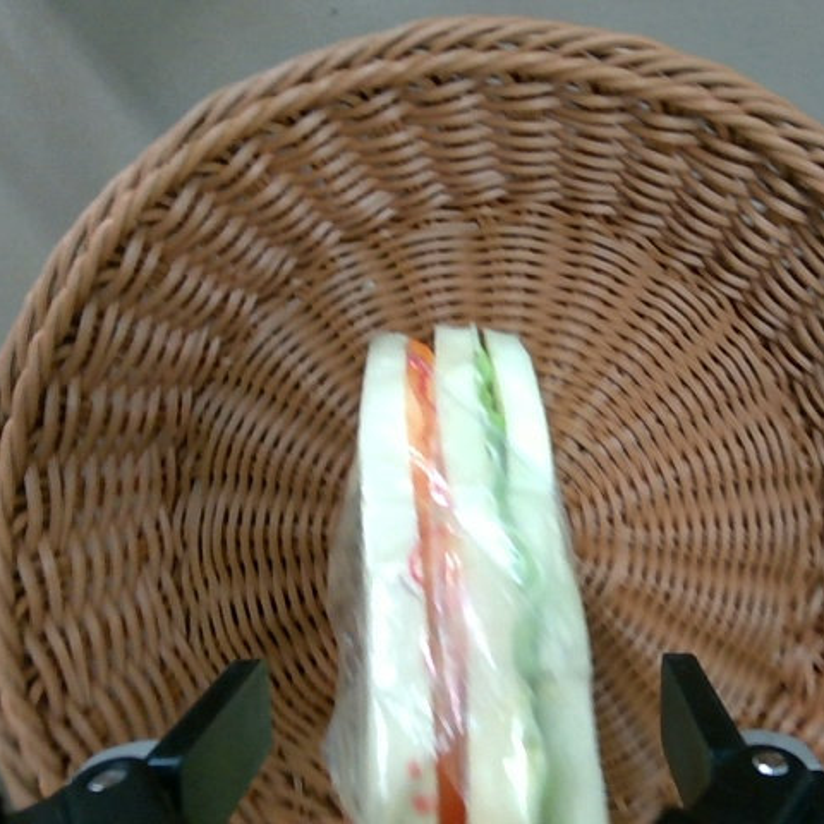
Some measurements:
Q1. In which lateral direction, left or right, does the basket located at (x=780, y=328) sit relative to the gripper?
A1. right

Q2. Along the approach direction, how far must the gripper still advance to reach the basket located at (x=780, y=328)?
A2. 7.1 centimetres

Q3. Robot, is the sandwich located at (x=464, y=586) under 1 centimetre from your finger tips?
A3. no

